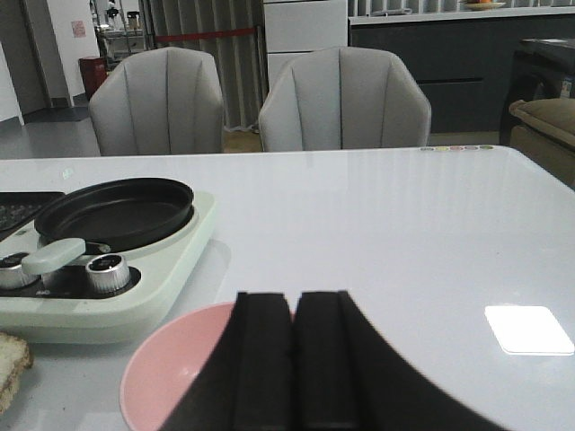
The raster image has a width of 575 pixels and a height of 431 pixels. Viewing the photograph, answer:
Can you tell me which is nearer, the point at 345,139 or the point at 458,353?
the point at 458,353

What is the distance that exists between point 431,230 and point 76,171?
2.208 feet

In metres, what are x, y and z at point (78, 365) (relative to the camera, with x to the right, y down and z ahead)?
(-0.175, 0.137, 0.379)

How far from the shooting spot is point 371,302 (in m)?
0.44

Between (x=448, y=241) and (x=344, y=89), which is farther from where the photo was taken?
(x=344, y=89)

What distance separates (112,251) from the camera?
433mm

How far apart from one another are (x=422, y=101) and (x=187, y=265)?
0.97 metres

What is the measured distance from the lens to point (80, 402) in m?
0.34

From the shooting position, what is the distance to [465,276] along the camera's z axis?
1.554 ft

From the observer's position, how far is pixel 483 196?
66.7 cm

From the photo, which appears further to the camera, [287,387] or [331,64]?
[331,64]

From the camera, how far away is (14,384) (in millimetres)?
322

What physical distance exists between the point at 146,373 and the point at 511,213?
0.52 metres

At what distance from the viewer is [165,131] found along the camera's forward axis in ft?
5.50

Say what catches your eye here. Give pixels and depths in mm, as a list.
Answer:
- pink bowl [172,368]: 322 mm

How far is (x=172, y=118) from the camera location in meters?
1.65

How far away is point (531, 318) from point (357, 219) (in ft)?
0.84

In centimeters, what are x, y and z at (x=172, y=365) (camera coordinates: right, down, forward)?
(-8.2, 11.6, 32.3)
